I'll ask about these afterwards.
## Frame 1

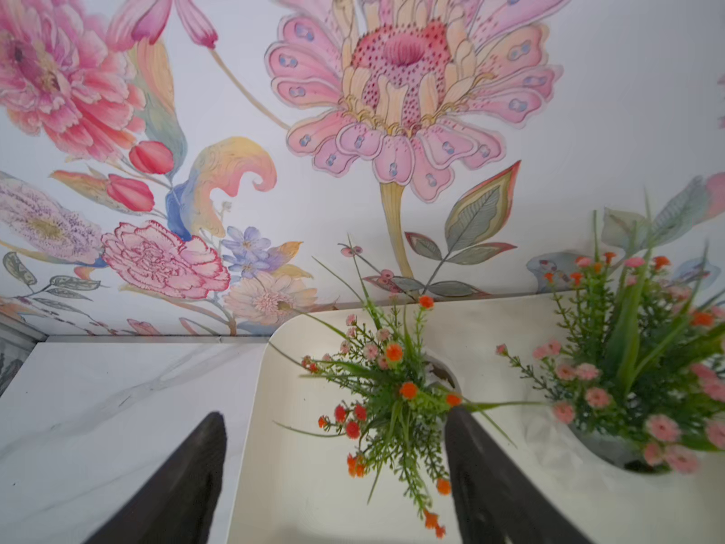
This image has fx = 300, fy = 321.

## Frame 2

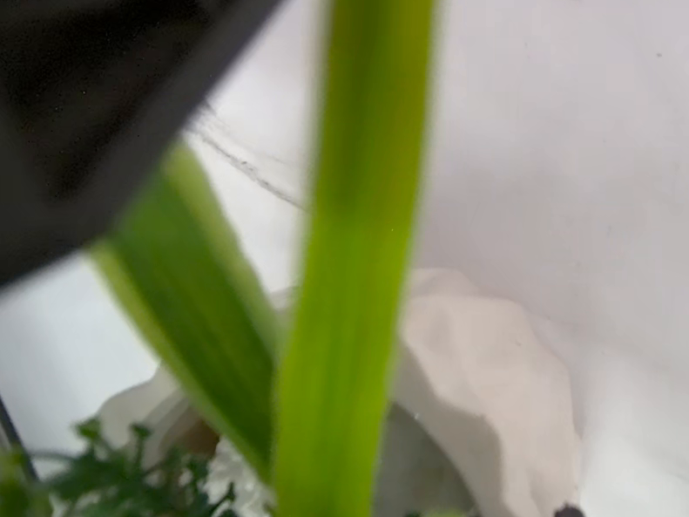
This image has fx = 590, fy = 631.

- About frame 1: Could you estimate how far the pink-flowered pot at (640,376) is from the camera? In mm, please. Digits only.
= 195
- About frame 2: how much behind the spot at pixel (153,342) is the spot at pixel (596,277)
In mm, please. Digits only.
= 65
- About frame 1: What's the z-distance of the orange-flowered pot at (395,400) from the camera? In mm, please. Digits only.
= 200
